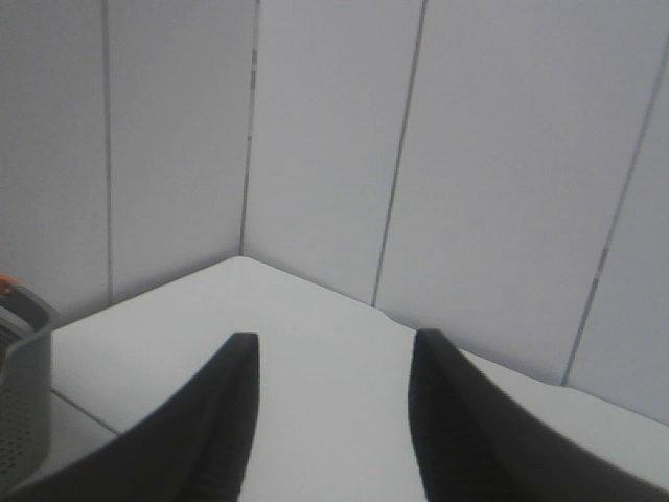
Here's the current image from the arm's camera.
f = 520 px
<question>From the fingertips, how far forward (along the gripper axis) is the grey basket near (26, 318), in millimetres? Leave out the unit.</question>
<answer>307</answer>
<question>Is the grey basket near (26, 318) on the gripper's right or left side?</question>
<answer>left</answer>
